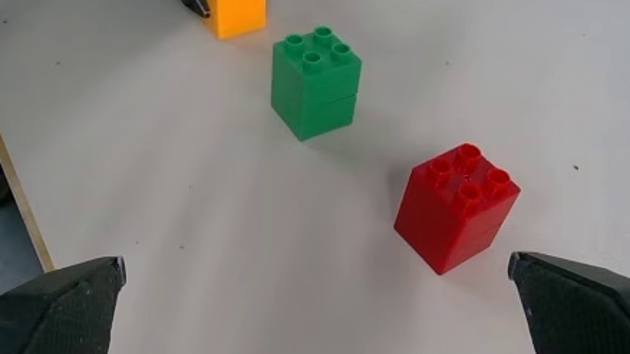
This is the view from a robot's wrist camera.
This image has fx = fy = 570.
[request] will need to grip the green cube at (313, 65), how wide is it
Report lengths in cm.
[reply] 4.2 centimeters
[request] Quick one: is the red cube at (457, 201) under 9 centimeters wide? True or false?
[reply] True
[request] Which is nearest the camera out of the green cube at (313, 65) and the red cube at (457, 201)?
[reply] The red cube
